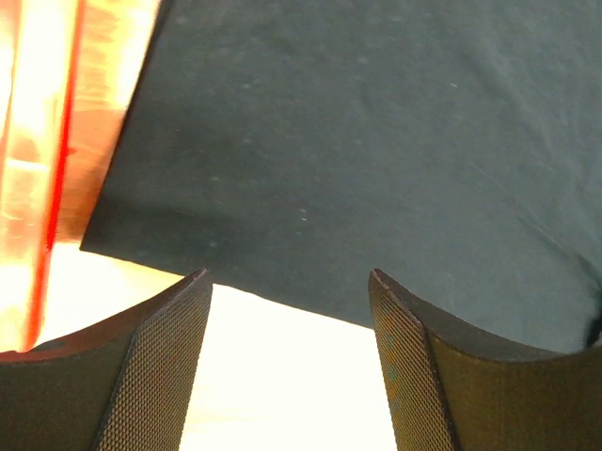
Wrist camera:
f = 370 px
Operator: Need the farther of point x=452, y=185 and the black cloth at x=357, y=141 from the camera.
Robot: point x=452, y=185
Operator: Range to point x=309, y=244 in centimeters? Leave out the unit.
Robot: 23.2
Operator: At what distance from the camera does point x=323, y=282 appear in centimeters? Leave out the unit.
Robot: 24.2
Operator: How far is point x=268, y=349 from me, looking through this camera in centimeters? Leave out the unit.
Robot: 23.9
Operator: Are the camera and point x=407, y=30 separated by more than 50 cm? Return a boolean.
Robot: false
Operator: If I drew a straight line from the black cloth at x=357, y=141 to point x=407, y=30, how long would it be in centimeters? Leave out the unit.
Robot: 7.3
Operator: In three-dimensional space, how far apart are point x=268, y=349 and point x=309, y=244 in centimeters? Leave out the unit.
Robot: 7.4
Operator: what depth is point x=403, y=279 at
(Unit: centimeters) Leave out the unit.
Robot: 26.6
